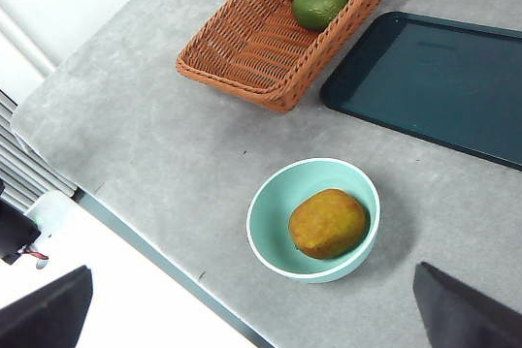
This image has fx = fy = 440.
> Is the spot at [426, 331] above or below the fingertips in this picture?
Below.
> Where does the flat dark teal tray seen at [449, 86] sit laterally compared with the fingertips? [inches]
8.3 inches right.
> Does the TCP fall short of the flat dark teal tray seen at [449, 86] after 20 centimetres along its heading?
Yes.
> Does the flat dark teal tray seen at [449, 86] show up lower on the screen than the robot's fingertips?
No.
